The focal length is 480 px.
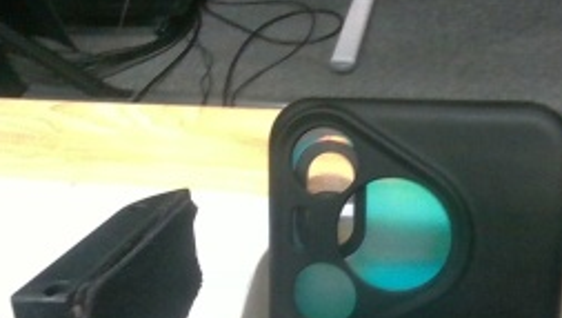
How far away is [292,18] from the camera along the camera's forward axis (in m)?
1.616

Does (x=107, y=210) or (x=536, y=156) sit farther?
(x=107, y=210)

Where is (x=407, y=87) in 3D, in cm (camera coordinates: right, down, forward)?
(34.8, -19.5, 130.1)

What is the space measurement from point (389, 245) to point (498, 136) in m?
0.037

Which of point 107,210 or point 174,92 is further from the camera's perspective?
point 174,92

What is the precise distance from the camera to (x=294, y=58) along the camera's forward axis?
1468mm

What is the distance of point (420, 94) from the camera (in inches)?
50.16

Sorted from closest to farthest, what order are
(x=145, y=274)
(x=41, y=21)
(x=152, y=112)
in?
(x=145, y=274) < (x=152, y=112) < (x=41, y=21)

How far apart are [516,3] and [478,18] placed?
0.152 m

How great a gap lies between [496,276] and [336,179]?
1.76 inches

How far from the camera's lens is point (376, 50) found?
143.3 cm

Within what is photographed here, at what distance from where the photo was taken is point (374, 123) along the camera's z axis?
4.66 inches

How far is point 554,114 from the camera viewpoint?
0.350ft

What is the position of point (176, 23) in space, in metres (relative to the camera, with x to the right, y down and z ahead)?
(-0.326, -0.433, 1.646)

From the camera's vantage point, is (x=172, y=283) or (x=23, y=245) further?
(x=23, y=245)

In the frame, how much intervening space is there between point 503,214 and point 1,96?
164.8 cm

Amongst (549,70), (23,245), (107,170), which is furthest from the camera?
(549,70)

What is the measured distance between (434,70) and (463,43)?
0.154m

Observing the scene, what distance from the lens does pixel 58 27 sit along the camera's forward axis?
1.480 m

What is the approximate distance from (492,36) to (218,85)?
32.23 inches

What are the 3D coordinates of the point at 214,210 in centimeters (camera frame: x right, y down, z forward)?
(-3.7, 2.9, 28.2)

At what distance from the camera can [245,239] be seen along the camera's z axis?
0.263 metres

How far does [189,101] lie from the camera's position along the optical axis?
1411 mm
